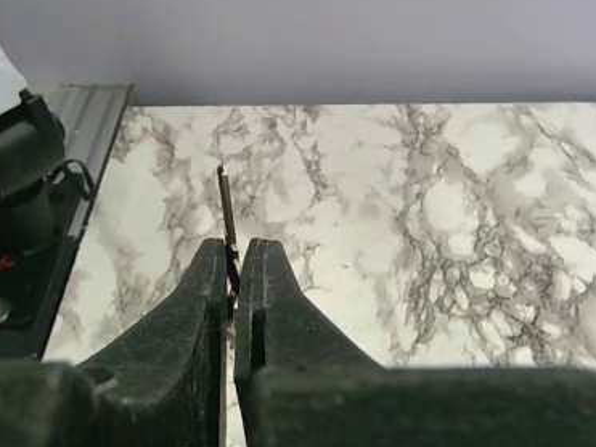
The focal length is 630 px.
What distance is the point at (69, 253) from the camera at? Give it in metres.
0.565 metres.

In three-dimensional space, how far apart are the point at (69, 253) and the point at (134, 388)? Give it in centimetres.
53.2 centimetres.

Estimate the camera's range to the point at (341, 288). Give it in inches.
21.4 inches.

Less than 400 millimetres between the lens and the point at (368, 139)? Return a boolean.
False

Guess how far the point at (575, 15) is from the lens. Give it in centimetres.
73.6 centimetres.

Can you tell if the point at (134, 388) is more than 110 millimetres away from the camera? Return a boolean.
False

